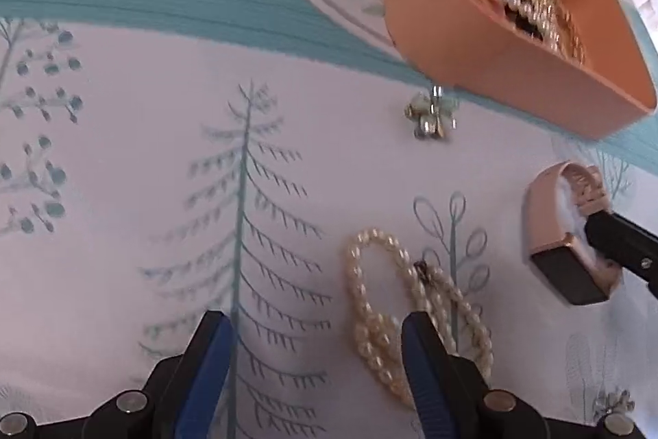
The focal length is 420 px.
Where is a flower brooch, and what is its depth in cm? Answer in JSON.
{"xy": [432, 114], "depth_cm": 17.2}
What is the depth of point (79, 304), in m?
0.11
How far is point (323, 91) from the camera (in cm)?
16.4
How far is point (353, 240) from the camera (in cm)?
14.8
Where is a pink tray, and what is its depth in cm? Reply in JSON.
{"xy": [501, 77], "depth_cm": 17.6}
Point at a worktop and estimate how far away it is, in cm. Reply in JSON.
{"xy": [55, 200], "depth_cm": 12.0}
